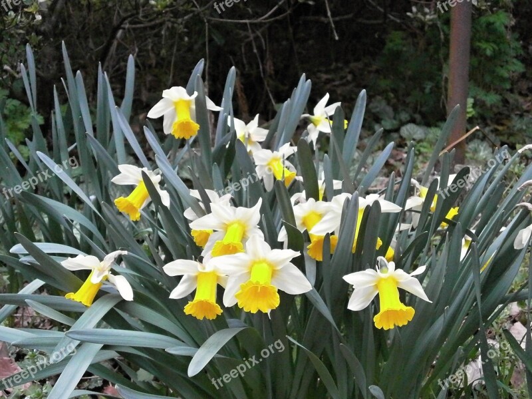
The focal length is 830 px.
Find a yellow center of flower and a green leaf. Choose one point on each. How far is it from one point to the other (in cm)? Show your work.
Yellow center of flower: at (391, 306), depth: about 81.4 cm
Green leaf: at (122, 337), depth: about 80.7 cm
Difference in the image plane: about 26.4 cm
Depth difference = 81.4 - 80.7 = 0.7 cm
Total distance = sqrt(difference in the image plane^2 + depth difference^2) = sqrt(26.4^2 + 0.7^2) = 26.4 cm
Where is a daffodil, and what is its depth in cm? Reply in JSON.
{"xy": [260, 276], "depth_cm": 80.5}
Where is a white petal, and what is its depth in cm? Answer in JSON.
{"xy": [290, 280], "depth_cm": 82.4}
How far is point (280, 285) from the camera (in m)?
0.828
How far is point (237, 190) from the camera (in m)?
1.064
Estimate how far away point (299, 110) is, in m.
1.138
